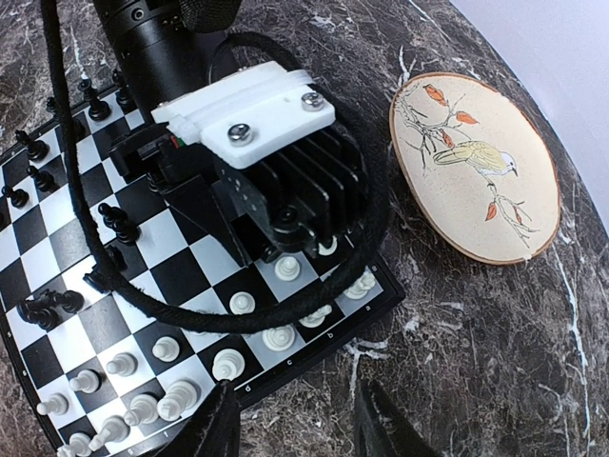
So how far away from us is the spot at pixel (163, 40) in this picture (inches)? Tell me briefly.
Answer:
The range from the camera to the spot at pixel (163, 40) is 4.8in.
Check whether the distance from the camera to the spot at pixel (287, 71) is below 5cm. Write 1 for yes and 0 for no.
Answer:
0
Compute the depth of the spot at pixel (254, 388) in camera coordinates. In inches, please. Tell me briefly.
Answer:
The camera is separated from the spot at pixel (254, 388) by 7.4in.
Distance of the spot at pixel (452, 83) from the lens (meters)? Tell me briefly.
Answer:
From where the picture was taken, the spot at pixel (452, 83) is about 0.283m away.
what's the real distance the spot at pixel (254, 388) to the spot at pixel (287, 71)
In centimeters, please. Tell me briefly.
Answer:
Going straight from the spot at pixel (254, 388) to the spot at pixel (287, 71) covers 17.7cm.
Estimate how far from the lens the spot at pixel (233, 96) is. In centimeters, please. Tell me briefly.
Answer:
The estimated depth of the spot at pixel (233, 96) from the camera is 10.2cm.
